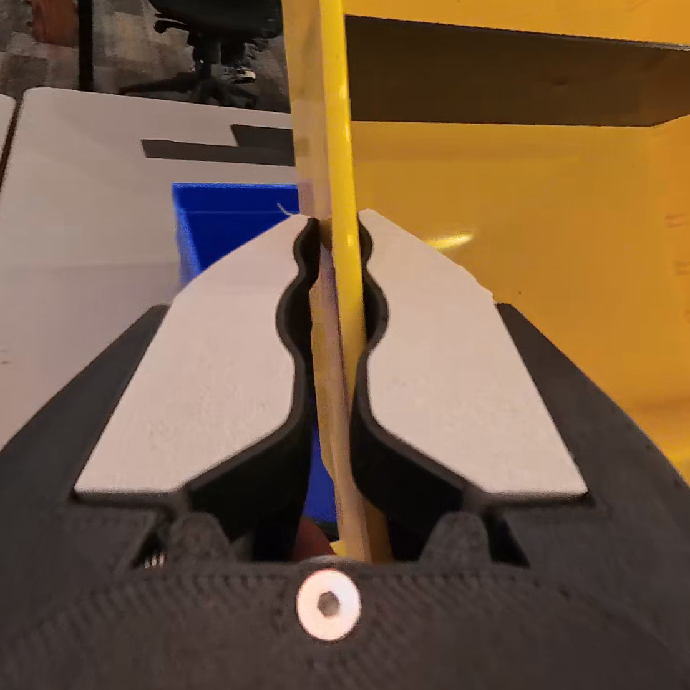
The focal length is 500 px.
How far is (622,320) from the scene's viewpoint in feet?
0.746

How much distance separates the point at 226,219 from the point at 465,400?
39.0cm

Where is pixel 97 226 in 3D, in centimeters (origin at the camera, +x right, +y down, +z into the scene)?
(-24.9, -12.2, 48.3)

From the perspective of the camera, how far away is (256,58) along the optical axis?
292.8cm

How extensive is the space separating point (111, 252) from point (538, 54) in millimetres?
424

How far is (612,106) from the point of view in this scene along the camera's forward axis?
199 millimetres

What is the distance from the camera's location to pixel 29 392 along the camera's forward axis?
35.4 cm

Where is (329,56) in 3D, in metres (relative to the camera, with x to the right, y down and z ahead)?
(-0.004, -0.066, 0.105)

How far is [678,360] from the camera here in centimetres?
23.5

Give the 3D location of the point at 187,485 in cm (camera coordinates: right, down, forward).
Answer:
(-2.0, 1.7, 6.7)

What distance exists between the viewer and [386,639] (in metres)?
0.053

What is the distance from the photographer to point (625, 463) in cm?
7.1

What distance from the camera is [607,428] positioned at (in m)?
0.075

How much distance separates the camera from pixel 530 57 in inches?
6.04
